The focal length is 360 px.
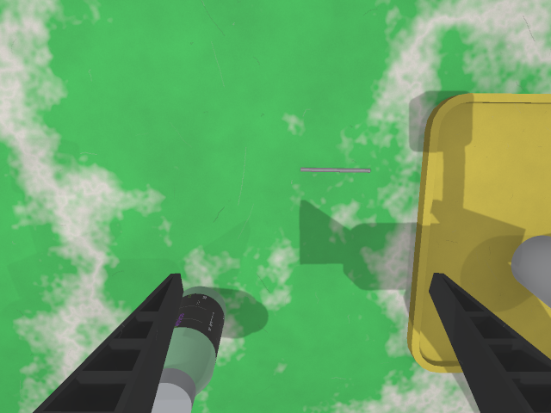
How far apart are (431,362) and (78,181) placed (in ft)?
1.124

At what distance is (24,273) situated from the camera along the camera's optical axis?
1.008 feet

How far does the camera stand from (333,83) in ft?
0.932

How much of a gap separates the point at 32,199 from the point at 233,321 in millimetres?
196

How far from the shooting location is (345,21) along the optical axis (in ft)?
0.904

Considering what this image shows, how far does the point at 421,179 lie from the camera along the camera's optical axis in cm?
29.9

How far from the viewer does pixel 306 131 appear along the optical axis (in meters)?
0.291

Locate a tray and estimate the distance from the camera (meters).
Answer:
(480, 214), 0.305 meters

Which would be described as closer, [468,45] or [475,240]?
[468,45]

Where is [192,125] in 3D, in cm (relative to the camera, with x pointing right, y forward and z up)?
(-6.6, 28.7, 6.4)

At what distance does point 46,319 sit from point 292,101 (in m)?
0.282

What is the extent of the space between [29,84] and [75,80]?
35 millimetres

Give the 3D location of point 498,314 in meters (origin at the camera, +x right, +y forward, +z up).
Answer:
(0.200, 0.324, -0.097)

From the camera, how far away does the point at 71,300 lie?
0.313 meters

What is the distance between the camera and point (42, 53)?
274mm

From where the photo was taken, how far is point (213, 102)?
0.933 ft

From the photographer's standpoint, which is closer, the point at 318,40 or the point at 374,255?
the point at 318,40

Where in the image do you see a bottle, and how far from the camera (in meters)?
(191,350), 0.230 meters
